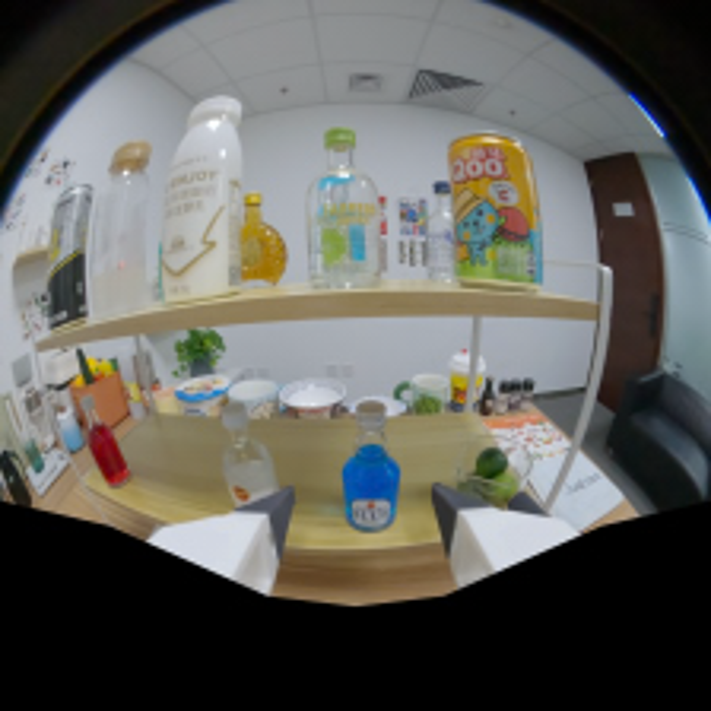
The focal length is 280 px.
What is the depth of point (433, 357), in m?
2.071
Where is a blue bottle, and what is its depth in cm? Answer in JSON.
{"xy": [372, 477], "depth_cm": 16.5}
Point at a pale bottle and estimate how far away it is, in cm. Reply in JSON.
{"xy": [204, 217], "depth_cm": 11.9}
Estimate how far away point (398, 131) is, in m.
1.546
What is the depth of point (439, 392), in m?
0.596
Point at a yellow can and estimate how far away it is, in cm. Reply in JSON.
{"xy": [493, 198], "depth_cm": 11.0}
